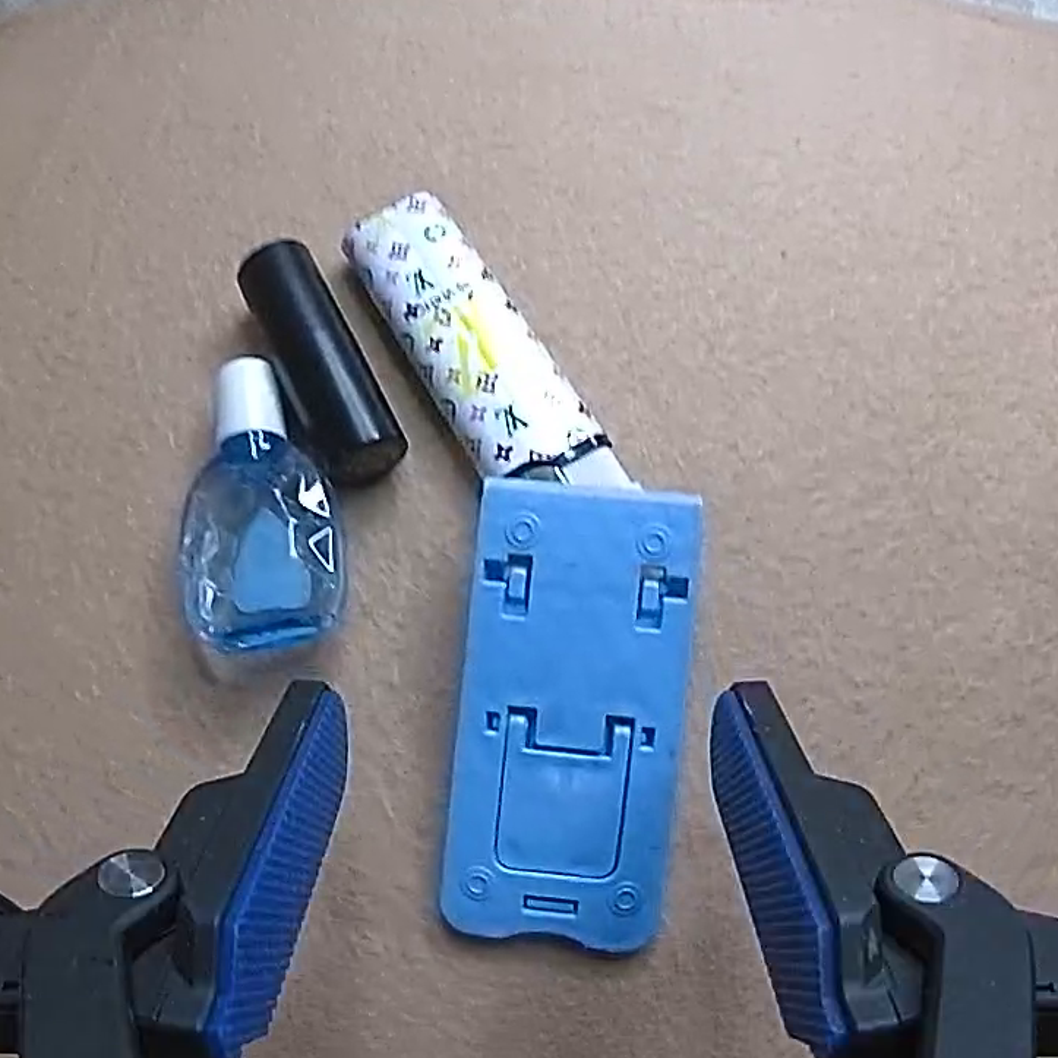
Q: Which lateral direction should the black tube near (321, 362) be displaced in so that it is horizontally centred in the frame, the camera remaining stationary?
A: Right
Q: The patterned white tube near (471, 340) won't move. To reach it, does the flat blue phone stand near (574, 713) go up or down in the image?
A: Up
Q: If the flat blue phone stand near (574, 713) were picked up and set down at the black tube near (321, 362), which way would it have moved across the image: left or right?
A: Left
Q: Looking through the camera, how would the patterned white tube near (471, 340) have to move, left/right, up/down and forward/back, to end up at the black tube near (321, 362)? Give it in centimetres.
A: Left 2.8cm / down 0.4cm / back 0.3cm
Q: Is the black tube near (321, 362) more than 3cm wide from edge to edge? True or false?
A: False
